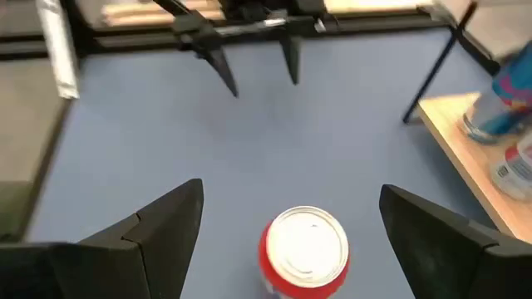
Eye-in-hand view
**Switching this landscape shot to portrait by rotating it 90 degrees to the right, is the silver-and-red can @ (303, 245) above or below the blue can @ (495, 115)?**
above

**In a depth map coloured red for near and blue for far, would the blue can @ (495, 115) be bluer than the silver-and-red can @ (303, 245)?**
yes

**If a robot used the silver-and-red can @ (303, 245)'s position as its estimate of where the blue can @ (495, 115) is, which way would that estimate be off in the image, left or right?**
left

